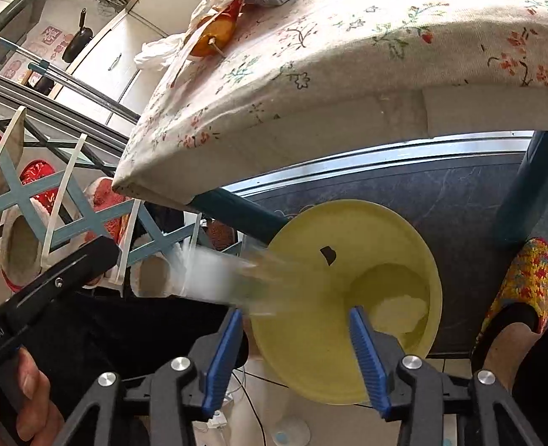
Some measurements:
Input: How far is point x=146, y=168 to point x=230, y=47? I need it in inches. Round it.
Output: 5 in.
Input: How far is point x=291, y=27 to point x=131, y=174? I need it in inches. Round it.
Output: 8 in.
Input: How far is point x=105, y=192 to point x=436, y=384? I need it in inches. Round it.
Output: 24 in.
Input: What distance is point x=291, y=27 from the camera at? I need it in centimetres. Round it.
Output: 15 cm.
